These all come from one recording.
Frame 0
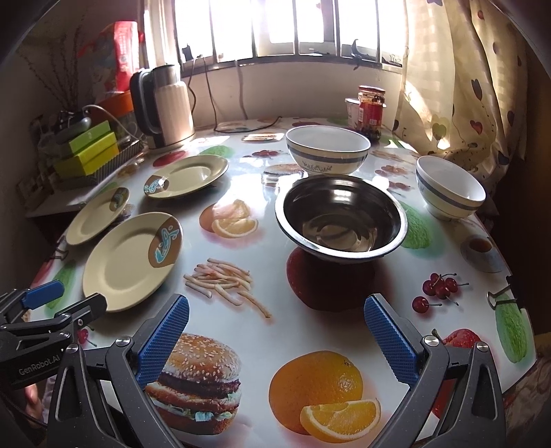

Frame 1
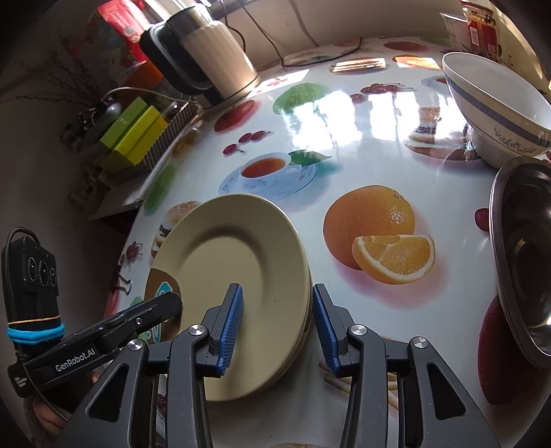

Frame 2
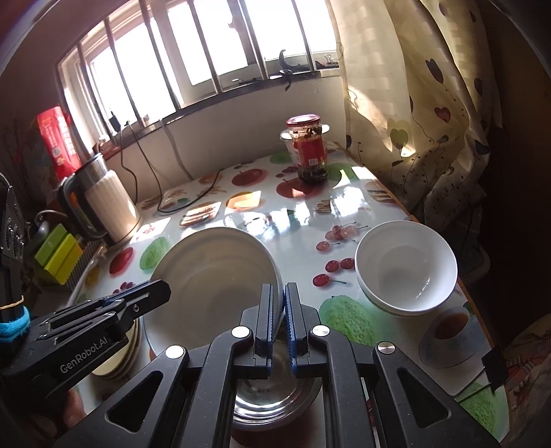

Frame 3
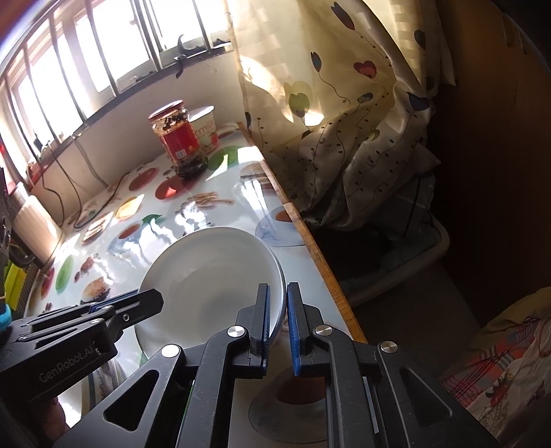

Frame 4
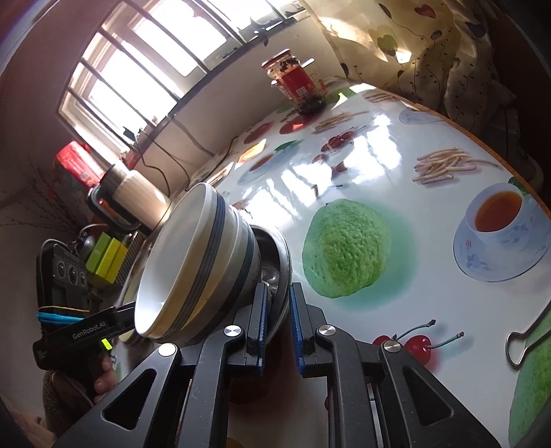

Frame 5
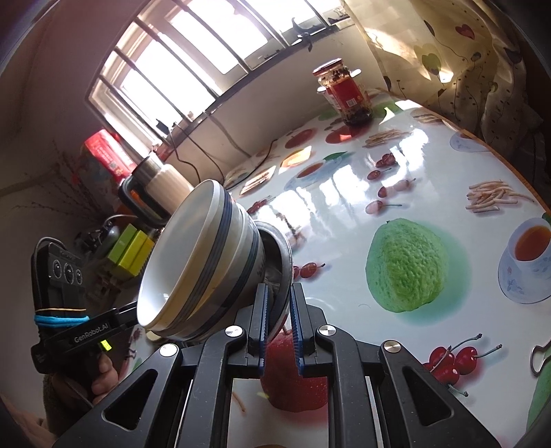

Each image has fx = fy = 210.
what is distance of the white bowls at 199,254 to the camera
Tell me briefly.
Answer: Maybe 9.1 cm.
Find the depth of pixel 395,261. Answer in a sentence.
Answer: The depth is 15.8 cm.
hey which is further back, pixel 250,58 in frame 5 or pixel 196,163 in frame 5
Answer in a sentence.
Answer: Pixel 196,163 in frame 5 is deeper.
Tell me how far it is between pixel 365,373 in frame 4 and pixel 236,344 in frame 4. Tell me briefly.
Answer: About 5.1 cm, straight-line.
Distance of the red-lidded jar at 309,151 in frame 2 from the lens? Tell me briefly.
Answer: 37.5 cm, roughly.
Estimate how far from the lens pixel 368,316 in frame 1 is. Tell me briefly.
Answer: Roughly 10.8 cm from the viewpoint.
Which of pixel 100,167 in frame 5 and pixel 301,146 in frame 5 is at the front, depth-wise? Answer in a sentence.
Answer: I'd say pixel 301,146 in frame 5.
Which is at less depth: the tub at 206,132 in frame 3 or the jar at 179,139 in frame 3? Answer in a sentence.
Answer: The jar is closest.
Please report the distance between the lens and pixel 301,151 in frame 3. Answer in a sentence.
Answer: It's about 42.0 cm away.
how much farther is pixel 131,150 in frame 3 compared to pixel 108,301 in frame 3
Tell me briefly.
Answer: 37.0 cm, approximately.
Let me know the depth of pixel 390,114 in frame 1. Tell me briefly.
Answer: Around 16.7 cm.
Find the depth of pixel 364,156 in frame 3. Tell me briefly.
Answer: Depth: 35.1 cm.
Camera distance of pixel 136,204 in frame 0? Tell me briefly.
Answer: About 29.6 cm.
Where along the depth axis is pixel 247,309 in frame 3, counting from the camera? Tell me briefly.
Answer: 9.6 cm or so.
